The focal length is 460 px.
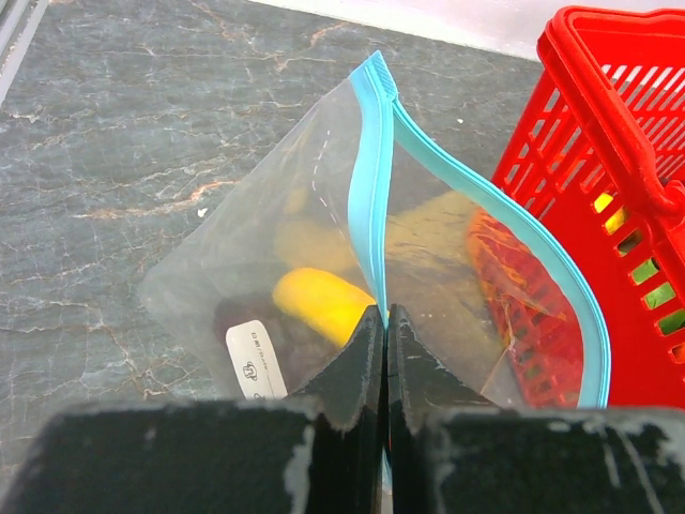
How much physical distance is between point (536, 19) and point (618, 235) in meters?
0.52

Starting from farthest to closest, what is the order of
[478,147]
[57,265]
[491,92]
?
1. [491,92]
2. [478,147]
3. [57,265]

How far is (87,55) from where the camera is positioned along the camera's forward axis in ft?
1.64

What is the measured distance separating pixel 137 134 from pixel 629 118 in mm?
422

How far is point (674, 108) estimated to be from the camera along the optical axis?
0.37 metres

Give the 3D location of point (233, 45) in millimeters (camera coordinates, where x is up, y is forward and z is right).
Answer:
(244, 548, -123)

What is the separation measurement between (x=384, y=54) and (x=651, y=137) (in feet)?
1.10

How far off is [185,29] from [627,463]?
61.6 centimetres

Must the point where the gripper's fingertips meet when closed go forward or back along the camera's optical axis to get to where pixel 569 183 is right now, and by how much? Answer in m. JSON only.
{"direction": "forward", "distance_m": 0.139}

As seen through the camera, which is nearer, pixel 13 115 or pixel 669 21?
pixel 669 21

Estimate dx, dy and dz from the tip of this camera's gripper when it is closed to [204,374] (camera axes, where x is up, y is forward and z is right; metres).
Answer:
(-0.072, 0.221, -0.119)

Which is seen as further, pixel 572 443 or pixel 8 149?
pixel 8 149

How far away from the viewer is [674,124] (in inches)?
15.39

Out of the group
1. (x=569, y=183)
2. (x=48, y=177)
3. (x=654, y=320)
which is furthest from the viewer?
(x=48, y=177)

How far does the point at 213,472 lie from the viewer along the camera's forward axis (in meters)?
0.03

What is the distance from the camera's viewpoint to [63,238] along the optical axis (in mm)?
403

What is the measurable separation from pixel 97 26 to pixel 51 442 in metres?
0.60

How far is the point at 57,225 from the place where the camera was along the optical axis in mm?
408

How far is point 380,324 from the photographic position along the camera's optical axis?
12.6 centimetres

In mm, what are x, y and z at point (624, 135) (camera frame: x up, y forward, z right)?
(65, 231, 151)

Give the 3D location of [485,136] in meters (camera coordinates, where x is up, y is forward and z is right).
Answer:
(0.149, 0.556, 0.177)

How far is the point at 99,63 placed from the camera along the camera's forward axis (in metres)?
0.50

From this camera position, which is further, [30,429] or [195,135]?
[195,135]

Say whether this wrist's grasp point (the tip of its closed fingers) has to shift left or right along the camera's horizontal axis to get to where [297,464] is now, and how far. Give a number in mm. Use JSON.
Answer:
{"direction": "left", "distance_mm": 18}

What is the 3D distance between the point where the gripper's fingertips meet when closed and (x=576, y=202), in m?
0.20

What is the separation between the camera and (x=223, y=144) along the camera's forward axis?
478 mm

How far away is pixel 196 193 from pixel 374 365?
385 mm
